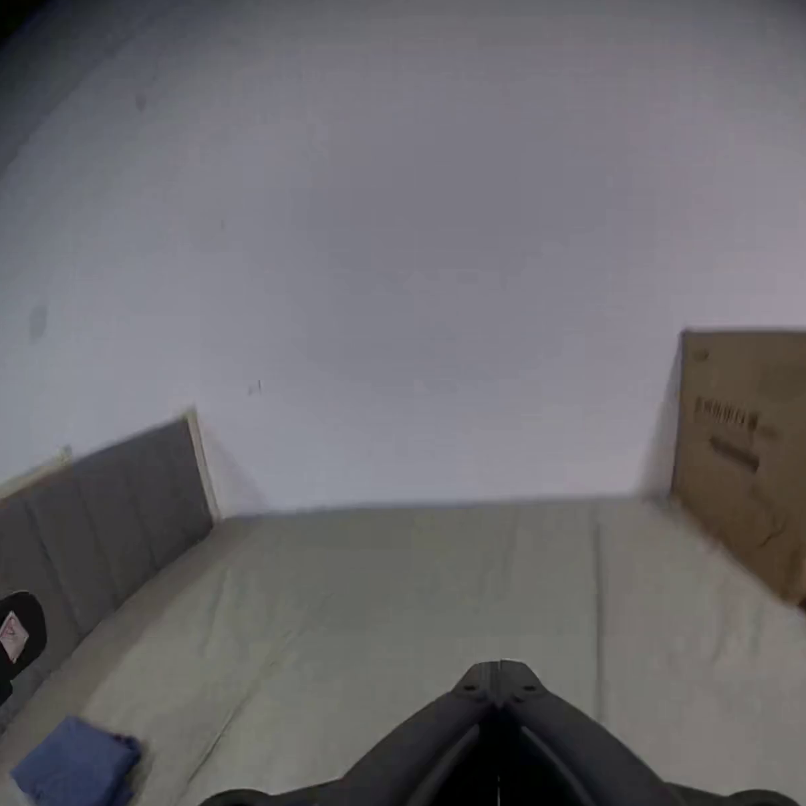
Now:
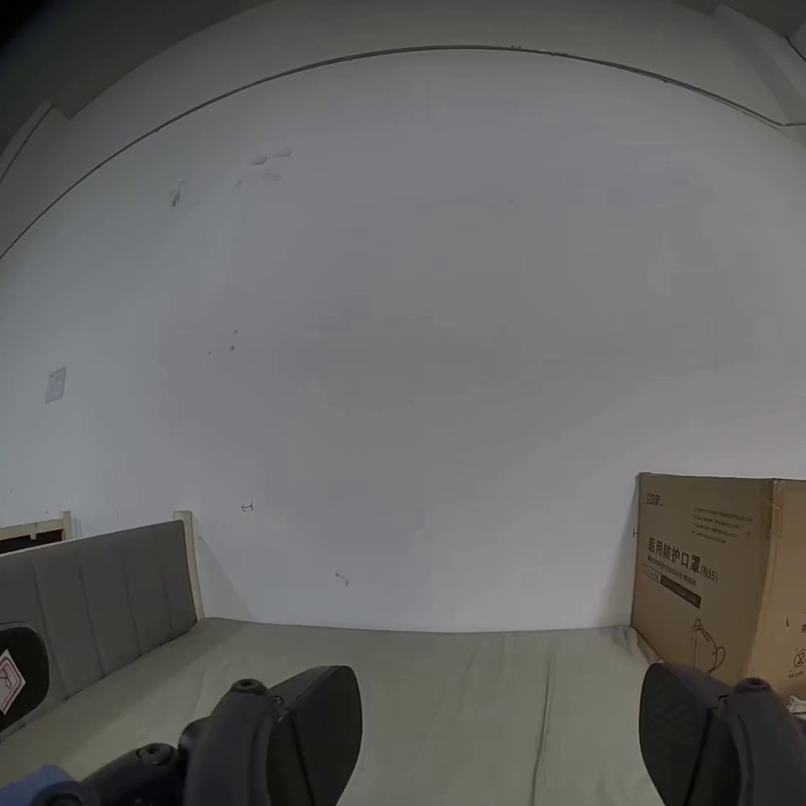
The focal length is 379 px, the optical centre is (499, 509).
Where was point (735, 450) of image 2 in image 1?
[780, 317]
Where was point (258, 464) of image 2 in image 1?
[262, 344]
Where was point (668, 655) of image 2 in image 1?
[720, 526]
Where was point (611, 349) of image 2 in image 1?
[648, 200]
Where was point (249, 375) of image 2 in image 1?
[243, 254]
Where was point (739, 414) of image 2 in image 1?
[784, 281]
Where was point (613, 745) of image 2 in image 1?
[675, 615]
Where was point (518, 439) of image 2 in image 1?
[550, 289]
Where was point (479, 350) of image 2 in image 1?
[502, 197]
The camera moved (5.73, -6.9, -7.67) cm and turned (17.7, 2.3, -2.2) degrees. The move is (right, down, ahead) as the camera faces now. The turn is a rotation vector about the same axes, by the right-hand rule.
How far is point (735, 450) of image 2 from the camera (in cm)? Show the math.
Same point in image 1: (780, 317)
Lens distortion: too large to triangulate
Estimated depth ≈ 114.9 cm
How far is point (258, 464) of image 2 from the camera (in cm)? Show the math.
Same point in image 1: (262, 344)
Lens distortion: too large to triangulate
Estimated depth ≈ 105.4 cm
